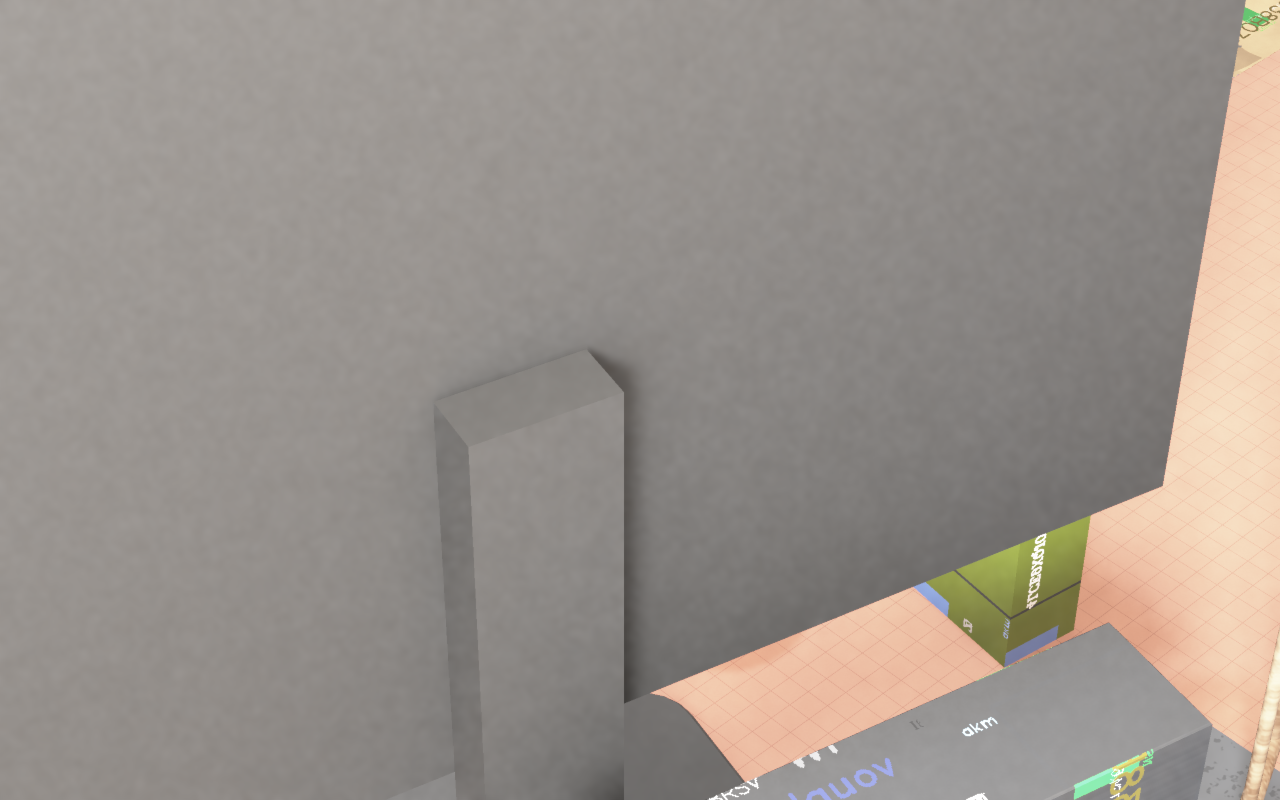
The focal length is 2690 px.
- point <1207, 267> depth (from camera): 137.2 centimetres
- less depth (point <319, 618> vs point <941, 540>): point <319, 618>
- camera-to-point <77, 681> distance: 84.4 centimetres
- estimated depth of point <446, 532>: 88.0 centimetres
